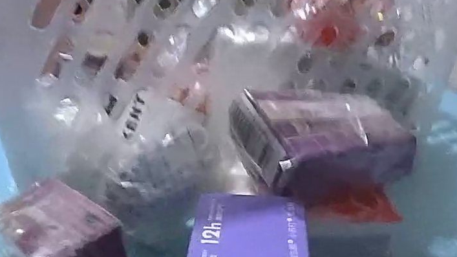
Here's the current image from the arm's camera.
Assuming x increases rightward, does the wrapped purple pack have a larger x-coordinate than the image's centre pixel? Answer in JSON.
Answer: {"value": "yes"}
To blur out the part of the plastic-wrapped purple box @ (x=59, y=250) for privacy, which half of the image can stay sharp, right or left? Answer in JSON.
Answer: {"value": "right"}
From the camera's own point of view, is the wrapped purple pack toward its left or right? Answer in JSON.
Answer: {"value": "right"}
